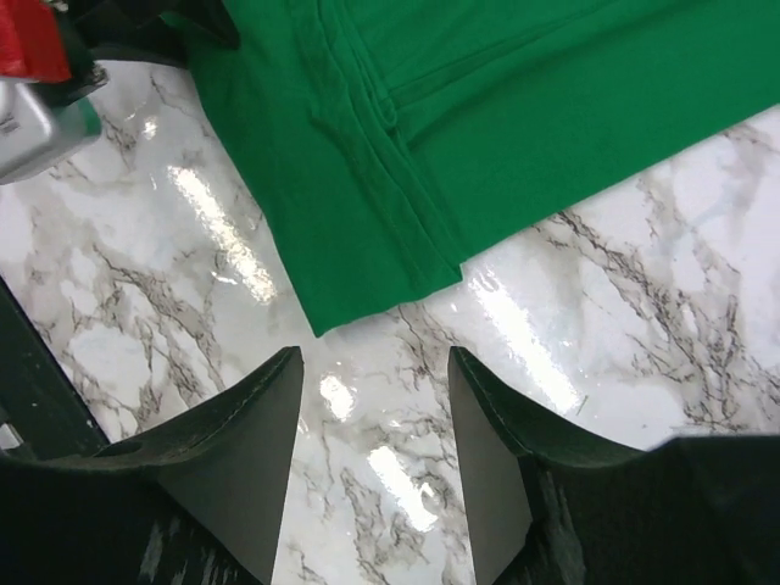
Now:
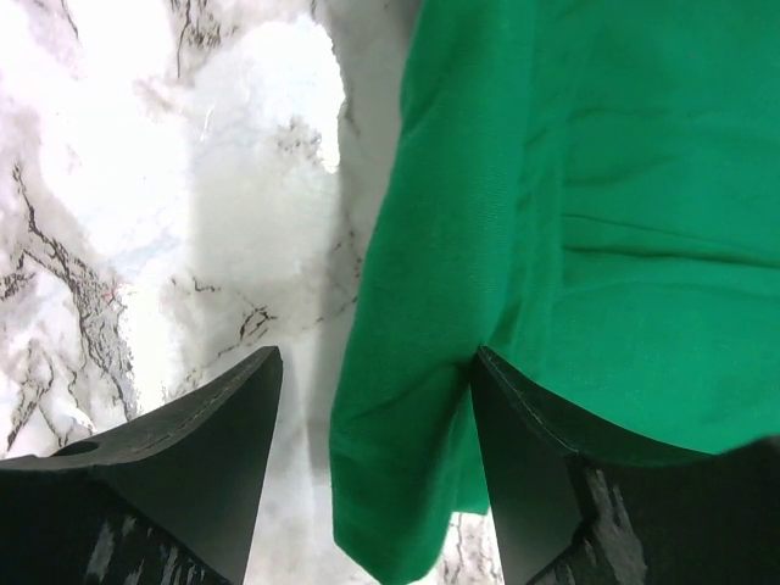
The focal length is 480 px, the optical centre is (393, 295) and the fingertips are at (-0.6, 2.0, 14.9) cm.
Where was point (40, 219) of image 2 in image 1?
[112, 262]
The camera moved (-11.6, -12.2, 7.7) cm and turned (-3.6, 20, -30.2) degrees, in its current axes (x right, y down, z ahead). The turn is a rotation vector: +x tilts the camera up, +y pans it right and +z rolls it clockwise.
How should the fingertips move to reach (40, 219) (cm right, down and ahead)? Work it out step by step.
Match in image 1: (112, 262)
Lens distortion: small
Without the rotation = (112, 262) rotated by (3.6, -20, 30.2) degrees = (-91, -22)
Parallax in y = -22 - 219 = -241 px
Pixels from centre = -22 - 295 = -317 px
Depth = (focal length × move down - pixels from centre × move ahead) / parallax = (480 × (-12.2) - (-317) × 7.7) / (-241) = (-5856 - (-2440.9)) / (-241) = -3415.1 / (-241) = 14.2 cm
Right of the camera ≈ -10.6 cm
Down from the camera ≈ -2.3 cm
From the fingertips = (right, down, depth) - fingertips = (-10.6, -2.3, 14.2) - (-0.6, 2.0, 14.9) = (-10.0, -4.3, -0.7) cm
Between the fingers? no
